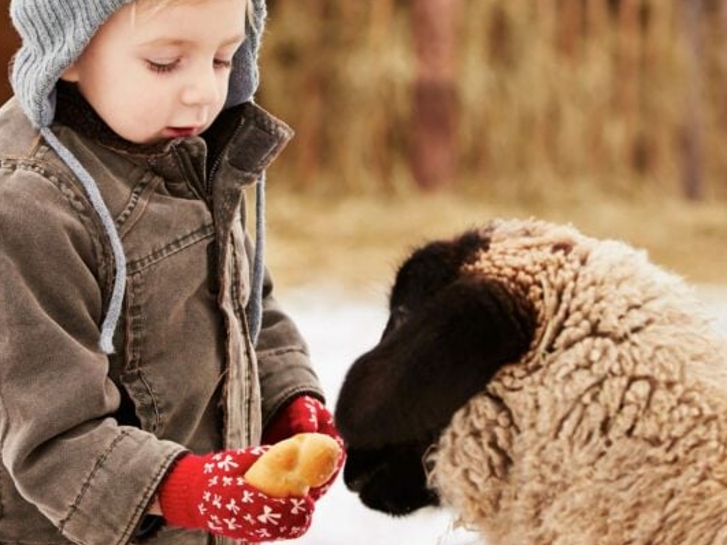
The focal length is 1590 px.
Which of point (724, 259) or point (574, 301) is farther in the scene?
point (724, 259)

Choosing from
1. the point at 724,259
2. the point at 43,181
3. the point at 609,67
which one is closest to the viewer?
the point at 43,181

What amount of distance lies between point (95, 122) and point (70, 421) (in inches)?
18.4

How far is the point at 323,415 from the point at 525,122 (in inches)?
321

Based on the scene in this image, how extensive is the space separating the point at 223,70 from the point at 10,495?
669 mm

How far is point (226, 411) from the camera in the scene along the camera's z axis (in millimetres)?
2363

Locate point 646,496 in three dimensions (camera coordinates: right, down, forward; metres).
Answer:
(0.39, 0.30, 2.21)

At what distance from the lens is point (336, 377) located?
19.1 feet

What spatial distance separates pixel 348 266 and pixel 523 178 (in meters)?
2.52

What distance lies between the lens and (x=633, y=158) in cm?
1127

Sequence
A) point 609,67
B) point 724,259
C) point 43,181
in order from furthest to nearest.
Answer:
point 609,67 → point 724,259 → point 43,181

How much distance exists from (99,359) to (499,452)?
585mm

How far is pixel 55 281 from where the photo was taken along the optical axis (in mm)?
2097

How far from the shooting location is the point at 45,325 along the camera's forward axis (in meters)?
2.06

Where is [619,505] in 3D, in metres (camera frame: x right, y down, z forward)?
(0.35, 0.32, 2.21)

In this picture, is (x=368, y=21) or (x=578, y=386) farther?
(x=368, y=21)

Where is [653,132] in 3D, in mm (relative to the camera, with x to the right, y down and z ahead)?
(2034, -986, 11237)

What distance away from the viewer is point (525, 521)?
7.44 feet

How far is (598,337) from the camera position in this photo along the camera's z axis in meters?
2.24

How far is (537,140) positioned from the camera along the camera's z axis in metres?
10.6

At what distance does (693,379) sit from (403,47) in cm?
795

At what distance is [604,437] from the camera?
7.26 feet

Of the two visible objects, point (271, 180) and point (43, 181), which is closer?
point (43, 181)
